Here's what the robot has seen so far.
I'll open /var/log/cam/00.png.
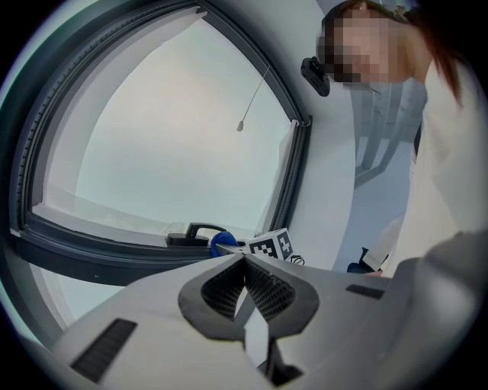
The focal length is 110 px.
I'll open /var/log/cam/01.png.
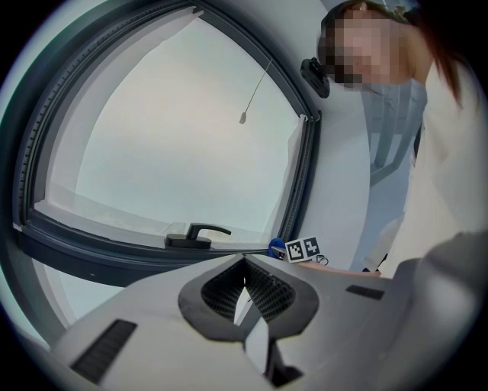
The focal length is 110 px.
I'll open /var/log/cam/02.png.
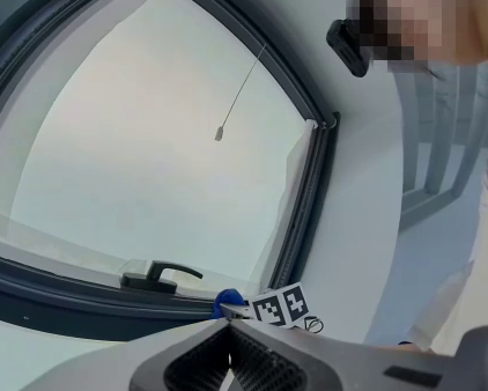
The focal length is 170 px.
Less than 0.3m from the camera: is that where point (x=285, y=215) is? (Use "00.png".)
No
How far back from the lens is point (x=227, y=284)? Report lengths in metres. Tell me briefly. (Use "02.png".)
Its depth is about 0.455m.
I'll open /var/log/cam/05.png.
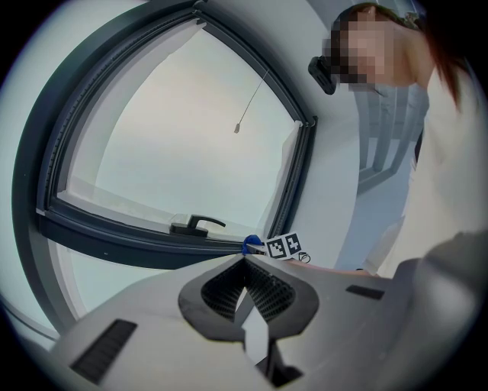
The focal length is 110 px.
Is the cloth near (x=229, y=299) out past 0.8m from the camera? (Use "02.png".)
No
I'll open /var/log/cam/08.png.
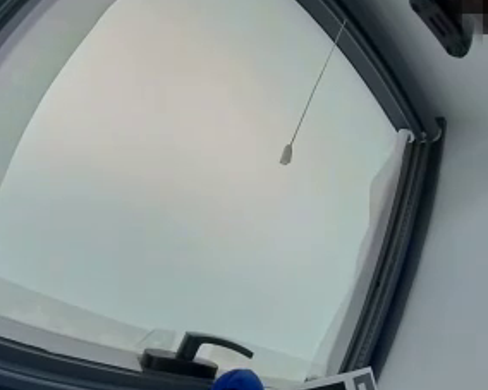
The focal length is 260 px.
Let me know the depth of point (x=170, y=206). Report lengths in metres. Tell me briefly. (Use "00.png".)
Around 0.262m.
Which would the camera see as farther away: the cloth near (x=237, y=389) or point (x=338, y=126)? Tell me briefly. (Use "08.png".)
Point (x=338, y=126), I'd say.
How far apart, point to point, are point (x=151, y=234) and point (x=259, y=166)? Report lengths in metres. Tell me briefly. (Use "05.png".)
About 0.448m, straight-line.
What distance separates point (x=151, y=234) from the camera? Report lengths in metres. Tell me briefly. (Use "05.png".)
The depth is 0.229m.
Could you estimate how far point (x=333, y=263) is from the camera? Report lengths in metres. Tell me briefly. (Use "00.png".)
It's about 0.360m away.
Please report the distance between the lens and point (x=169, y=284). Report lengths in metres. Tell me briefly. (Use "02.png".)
Depth: 0.307m.
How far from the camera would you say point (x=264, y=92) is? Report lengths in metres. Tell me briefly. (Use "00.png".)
The camera is 0.409m from point (x=264, y=92).
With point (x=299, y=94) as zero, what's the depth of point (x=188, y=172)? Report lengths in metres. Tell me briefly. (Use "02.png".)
Depth difference is -0.209m.
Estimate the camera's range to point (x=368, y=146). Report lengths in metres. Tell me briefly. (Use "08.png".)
The camera is 0.616m from point (x=368, y=146).
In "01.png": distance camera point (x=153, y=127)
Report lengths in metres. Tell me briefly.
0.193m from the camera.
